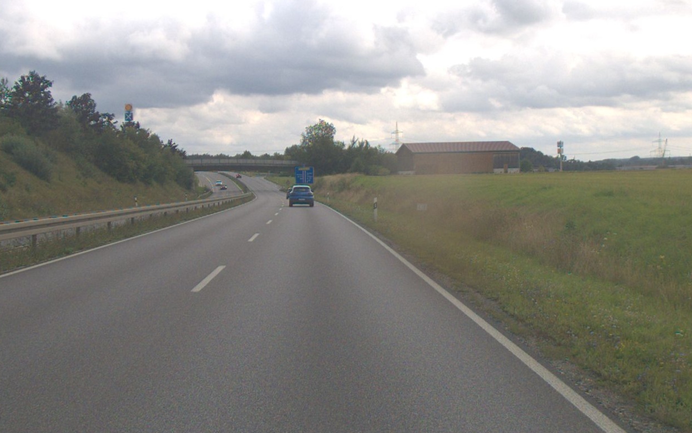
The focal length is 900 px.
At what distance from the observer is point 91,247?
76.0 ft

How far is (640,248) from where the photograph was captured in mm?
18571

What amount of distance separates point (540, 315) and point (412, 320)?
1458 millimetres

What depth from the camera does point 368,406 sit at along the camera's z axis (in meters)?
6.43

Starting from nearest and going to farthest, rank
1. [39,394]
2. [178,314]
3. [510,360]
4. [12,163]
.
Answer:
[39,394] < [510,360] < [178,314] < [12,163]

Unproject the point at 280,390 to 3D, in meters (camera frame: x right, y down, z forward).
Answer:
(-0.49, 1.23, 6.73)

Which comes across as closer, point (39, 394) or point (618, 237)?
point (39, 394)

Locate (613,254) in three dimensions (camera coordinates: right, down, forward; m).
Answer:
(5.70, 0.76, 19.31)

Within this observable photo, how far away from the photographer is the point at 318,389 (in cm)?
686

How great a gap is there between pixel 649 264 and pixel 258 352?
1103 cm

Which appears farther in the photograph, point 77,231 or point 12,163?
point 12,163

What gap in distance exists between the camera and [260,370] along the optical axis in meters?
7.46

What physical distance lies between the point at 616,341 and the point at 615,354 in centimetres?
85

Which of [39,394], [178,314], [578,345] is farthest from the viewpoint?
[178,314]

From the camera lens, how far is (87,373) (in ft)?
24.2

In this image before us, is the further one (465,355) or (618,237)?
(618,237)

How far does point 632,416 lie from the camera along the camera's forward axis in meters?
6.21

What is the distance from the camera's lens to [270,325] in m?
9.91

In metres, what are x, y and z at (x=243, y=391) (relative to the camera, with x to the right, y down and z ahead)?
(-0.76, 1.23, 6.69)

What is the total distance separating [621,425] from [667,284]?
389 inches

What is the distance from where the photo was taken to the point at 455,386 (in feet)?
22.6

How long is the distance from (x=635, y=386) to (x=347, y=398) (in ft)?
7.17

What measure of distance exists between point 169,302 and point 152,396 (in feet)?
17.3
